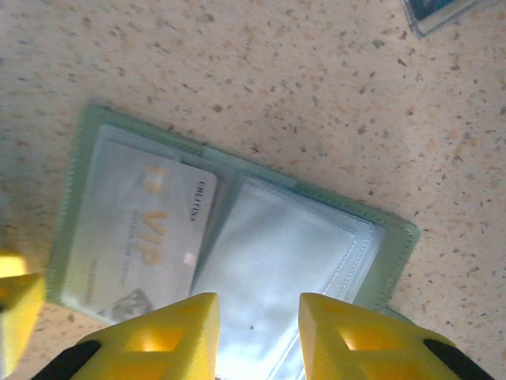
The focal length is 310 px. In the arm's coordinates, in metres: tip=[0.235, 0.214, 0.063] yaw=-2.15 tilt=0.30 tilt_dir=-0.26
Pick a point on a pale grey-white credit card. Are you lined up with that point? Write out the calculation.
Pale grey-white credit card: pixel (146, 203)
Spot straight below the gripper: (267, 255)
Error right in the picture ≈ -0.056 m
Error up in the picture ≈ 0.021 m
Picture right, in the arm's axes = (cos(yaw), sin(yaw)) = (cos(-2.15), sin(-2.15)) = (-0.547, -0.837)
Picture up, in the arm's axes = (-sin(yaw), cos(yaw)) = (0.837, -0.547)
Move = error right * picture right + error up * picture up = -0.056 * (-0.547, -0.837) + 0.021 * (0.837, -0.547) = (0.048, 0.035) m
New position = tip + move = (0.235, 0.214) + (0.048, 0.035) = (0.283, 0.249) m
Length of the move = sqrt(0.048^2 + 0.035^2) = 0.059 m
Lined up (within 0.02 m)? 0.059 >= 0.02, so no
